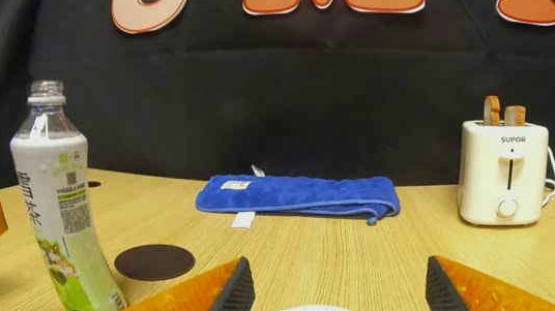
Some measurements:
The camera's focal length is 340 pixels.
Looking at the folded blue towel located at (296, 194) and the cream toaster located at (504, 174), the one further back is the folded blue towel.
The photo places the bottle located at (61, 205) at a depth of 182 mm.
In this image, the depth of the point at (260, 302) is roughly 290 mm.
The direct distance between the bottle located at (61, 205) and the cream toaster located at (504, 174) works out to 499 mm.
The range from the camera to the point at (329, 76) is 620 mm.
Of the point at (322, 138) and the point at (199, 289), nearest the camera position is the point at (199, 289).
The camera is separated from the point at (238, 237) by 449 mm.
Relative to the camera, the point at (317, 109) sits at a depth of 643 mm.
